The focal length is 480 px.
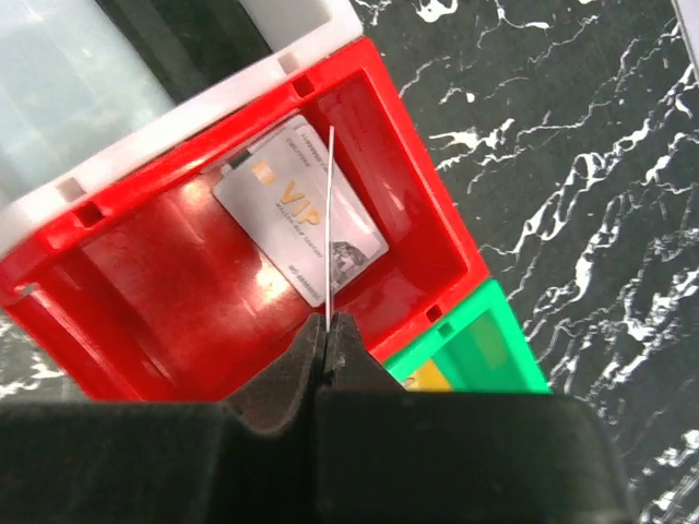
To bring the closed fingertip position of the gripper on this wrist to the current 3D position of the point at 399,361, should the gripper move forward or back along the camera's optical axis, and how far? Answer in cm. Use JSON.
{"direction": "forward", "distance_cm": 5.5}

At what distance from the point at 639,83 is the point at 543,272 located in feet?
0.526

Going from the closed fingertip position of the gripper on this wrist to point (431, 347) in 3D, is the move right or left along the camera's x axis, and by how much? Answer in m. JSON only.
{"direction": "right", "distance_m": 0.043}

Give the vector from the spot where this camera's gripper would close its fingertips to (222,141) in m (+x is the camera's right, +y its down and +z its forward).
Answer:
(-0.039, -0.063, 0.022)

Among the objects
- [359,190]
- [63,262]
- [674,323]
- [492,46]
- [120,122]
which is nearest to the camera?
[63,262]

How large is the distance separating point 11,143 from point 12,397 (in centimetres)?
12.0

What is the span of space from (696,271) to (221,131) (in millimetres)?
411

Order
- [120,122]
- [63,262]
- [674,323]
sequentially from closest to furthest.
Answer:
[63,262]
[120,122]
[674,323]

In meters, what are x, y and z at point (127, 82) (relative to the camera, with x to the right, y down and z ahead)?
(-0.106, -0.086, 0.227)

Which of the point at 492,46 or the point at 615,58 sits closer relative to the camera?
the point at 492,46

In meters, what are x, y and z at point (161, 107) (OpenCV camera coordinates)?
(-0.092, -0.076, 0.233)

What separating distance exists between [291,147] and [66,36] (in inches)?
4.45

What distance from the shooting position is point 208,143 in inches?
6.69

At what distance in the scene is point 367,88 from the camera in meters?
0.193

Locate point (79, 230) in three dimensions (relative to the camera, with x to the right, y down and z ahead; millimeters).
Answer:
(-91, -10, 159)

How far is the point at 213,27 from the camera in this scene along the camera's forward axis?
234 mm

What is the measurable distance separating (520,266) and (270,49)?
21.1cm

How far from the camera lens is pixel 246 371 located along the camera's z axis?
0.256 m

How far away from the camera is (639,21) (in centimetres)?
34.0

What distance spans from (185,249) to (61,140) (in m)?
0.074

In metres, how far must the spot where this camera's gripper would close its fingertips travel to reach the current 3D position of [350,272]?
0.122

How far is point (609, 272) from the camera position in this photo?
0.358 m

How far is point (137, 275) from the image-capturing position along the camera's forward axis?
0.237 metres

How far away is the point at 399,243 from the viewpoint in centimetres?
26.8

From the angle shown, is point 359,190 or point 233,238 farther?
point 359,190

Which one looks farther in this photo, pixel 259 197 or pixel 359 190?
pixel 359 190

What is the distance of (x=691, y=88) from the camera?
367 mm
